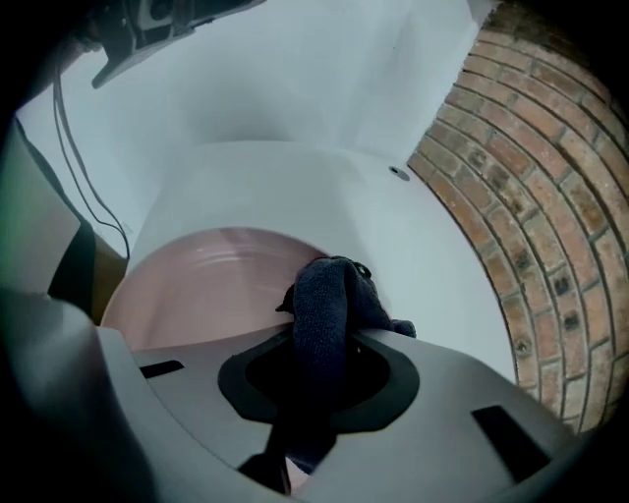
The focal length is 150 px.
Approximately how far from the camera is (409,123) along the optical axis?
12.05 inches

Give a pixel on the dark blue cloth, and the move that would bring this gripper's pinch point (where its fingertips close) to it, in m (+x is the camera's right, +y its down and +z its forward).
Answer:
(333, 290), offset (0.017, -0.027, -0.016)

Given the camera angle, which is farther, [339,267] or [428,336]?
[428,336]

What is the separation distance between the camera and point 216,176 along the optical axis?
0.20m

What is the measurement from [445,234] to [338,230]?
248 mm

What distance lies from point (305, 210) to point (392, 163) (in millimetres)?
372

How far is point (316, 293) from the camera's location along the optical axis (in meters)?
0.09

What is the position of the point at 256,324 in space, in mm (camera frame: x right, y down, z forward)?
(-50, 62, 110)

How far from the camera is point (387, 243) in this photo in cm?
19.5

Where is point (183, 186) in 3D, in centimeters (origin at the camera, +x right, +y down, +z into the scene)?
(-20.7, -9.7, 17.5)

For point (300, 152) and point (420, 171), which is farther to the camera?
point (420, 171)

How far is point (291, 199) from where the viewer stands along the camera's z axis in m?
0.20

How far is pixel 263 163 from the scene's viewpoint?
0.24 meters

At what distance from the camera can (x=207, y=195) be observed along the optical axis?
0.17 metres

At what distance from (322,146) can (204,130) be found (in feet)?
1.00

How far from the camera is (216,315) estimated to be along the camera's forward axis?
0.344 ft

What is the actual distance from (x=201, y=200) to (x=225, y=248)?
0.351ft
